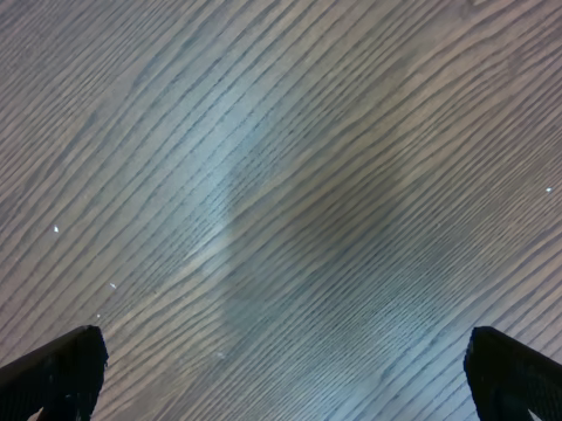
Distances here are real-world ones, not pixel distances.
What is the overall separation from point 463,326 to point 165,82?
0.918ft

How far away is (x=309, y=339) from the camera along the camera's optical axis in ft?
0.934

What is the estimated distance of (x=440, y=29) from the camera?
0.258 metres

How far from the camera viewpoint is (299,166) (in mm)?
268

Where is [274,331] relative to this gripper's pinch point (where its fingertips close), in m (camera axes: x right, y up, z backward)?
(-0.004, -0.056, -0.189)

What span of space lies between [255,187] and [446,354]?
192mm

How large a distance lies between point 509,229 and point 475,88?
4.12 inches

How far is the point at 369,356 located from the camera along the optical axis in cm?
28.6

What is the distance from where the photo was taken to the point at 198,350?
285 mm

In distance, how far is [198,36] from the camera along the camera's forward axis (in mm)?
257

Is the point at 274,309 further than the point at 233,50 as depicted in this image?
Yes

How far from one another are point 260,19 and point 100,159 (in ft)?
0.486

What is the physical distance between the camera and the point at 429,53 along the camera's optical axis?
10.21 inches

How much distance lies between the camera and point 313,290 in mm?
280

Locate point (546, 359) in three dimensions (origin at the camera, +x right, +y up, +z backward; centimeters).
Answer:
(5.1, -2.9, -7.3)

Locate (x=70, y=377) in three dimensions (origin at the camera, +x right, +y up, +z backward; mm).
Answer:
(-45, -36, -81)

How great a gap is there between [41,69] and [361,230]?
0.251m

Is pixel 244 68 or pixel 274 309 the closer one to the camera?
pixel 244 68

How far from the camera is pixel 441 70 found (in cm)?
26.1

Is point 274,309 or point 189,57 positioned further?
point 274,309

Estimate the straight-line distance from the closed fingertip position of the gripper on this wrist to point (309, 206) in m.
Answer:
0.182

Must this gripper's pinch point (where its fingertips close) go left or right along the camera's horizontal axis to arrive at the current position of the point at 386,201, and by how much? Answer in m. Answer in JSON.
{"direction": "right", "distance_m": 0.076}

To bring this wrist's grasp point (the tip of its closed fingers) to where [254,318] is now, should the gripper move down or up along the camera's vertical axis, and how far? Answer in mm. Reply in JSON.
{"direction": "down", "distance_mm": 46}

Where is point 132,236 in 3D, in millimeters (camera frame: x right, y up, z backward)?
(-107, -19, -275)

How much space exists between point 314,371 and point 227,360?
0.066m
